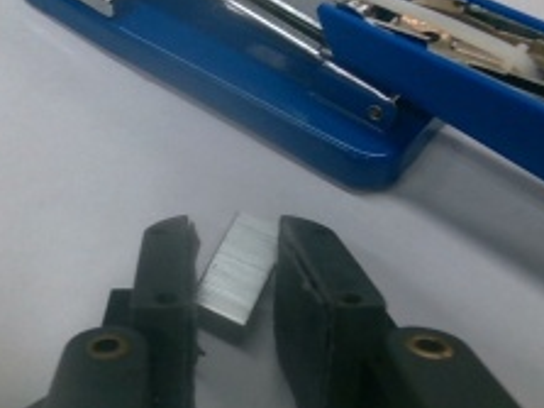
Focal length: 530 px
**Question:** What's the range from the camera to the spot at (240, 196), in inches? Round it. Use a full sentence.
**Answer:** Seen from the camera, the spot at (240, 196) lies at a depth of 5 in.

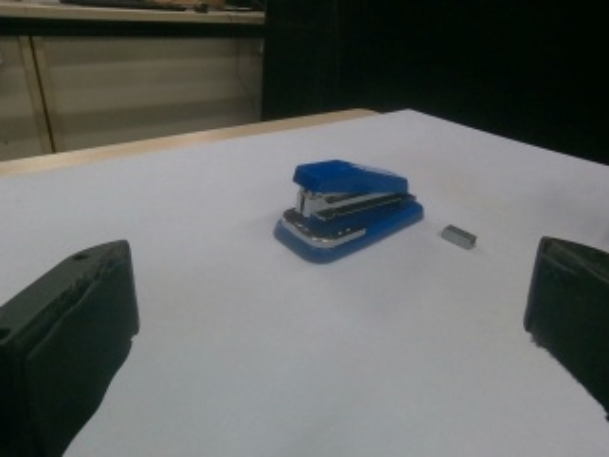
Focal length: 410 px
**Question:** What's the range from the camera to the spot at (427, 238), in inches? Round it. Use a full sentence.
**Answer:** Seen from the camera, the spot at (427, 238) lies at a depth of 13 in.

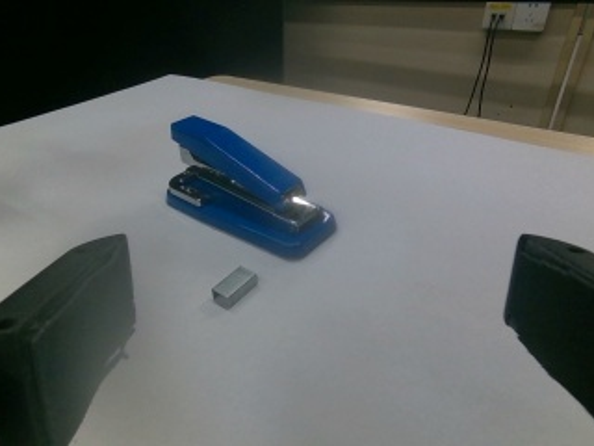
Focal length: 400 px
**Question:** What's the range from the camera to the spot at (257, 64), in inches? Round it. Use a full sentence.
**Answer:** Seen from the camera, the spot at (257, 64) lies at a depth of 50 in.

